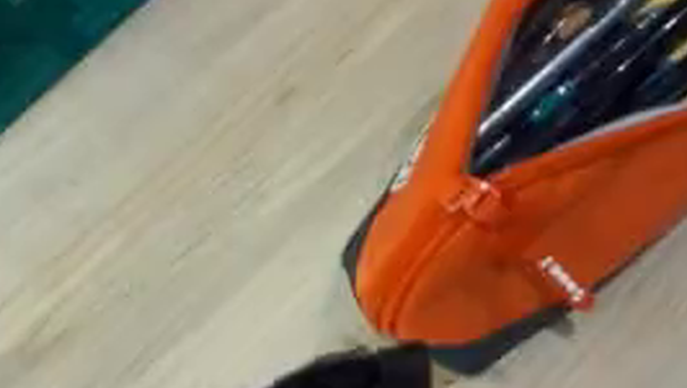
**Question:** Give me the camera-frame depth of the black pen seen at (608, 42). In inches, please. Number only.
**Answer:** 15.2

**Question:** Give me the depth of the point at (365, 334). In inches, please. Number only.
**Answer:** 15.2

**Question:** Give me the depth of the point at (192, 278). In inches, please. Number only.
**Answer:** 15.9

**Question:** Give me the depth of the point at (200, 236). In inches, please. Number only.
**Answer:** 16.2

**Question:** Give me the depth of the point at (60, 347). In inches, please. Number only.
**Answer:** 15.8

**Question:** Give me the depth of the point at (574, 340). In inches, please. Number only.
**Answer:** 14.8

